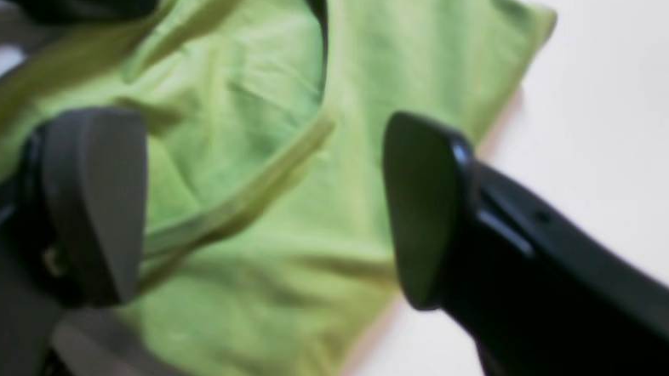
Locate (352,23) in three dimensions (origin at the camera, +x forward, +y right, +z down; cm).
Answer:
(23.4, 0.8, -8.2)

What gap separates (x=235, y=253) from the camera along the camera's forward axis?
185 millimetres

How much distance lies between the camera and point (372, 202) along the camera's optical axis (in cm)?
21.0

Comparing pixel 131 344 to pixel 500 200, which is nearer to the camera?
pixel 500 200

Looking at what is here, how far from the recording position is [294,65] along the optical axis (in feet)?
0.74

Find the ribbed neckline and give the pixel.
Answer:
(246, 196)

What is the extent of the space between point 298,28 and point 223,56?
42mm

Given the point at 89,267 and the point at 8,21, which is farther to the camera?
the point at 8,21

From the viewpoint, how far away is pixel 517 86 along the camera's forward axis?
25.6 cm

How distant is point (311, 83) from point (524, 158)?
0.368 ft

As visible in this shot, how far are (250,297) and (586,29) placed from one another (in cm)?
23.3

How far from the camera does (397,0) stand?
23.9 cm

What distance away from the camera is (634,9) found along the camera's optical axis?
28.6 cm

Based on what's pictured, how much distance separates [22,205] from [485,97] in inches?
8.28

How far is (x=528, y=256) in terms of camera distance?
0.07 metres

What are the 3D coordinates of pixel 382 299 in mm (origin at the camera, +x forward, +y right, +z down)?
(205, 19, 48)

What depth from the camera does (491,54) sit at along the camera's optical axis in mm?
240
